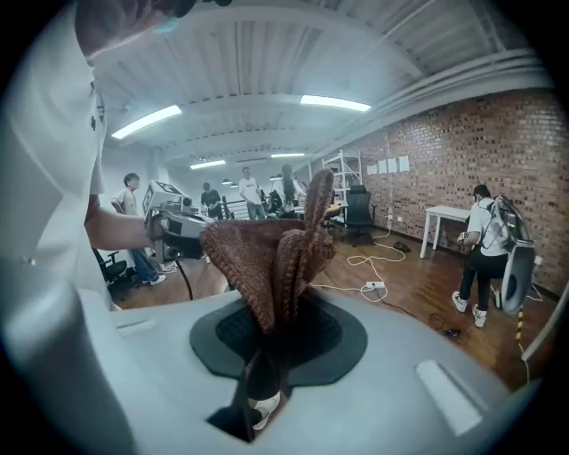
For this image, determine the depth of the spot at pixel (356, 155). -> 2.64 m
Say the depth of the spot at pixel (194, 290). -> 1.34 m
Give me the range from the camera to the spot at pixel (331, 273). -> 1.47 m
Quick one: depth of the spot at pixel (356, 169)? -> 2.73 m
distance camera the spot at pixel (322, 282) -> 1.35 m
